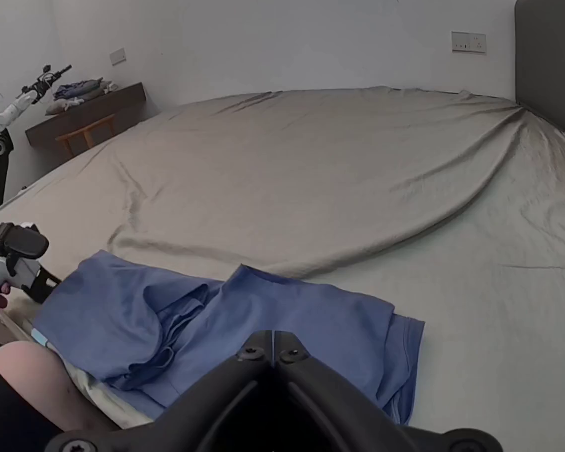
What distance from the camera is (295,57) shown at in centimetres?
128.7

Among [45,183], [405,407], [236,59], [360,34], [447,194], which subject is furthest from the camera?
[236,59]

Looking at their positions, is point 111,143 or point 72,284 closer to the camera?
point 72,284

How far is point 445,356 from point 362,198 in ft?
0.92

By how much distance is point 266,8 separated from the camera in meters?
1.17

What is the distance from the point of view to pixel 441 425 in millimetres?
164

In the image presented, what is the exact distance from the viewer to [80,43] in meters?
1.58

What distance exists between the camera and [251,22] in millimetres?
1233

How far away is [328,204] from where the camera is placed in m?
0.44

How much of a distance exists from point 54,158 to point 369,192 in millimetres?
2562

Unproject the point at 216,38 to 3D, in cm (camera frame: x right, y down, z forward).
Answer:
(-36.6, -105.2, 133.8)

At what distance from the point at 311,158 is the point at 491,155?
41.2 centimetres

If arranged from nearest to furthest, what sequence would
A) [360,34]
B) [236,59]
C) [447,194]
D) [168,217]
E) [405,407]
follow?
[405,407], [447,194], [168,217], [360,34], [236,59]

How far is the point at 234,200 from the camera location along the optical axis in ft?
1.63

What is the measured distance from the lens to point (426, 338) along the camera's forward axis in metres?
0.23

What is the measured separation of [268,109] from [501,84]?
1.14 meters

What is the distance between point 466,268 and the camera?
0.939ft

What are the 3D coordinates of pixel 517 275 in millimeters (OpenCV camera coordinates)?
(275, 61, 256)

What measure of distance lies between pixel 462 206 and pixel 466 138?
0.34 m

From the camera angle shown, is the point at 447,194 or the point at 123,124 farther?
the point at 123,124

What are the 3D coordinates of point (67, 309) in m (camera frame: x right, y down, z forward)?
(-0.272, 0.110, 0.283)

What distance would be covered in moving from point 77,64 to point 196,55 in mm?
1318

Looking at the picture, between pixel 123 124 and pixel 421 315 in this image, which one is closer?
pixel 421 315
